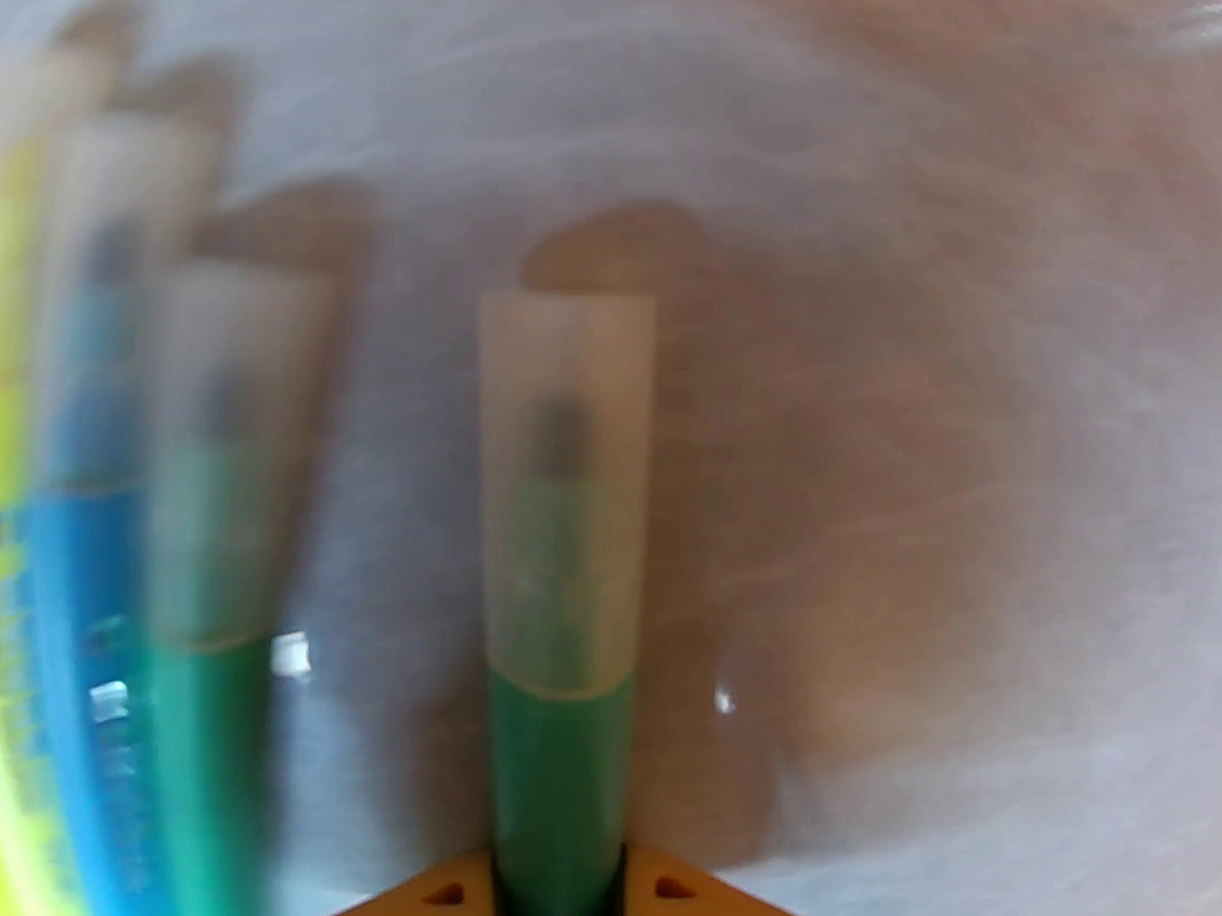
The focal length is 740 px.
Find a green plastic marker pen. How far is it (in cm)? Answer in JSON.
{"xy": [564, 362], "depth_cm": 6.8}
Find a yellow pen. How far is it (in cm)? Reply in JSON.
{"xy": [35, 97], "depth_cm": 5.7}
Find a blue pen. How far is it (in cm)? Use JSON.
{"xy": [136, 178], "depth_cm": 6.2}
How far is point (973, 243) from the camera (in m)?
0.068
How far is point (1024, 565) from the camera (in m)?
0.081
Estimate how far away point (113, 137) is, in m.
0.060
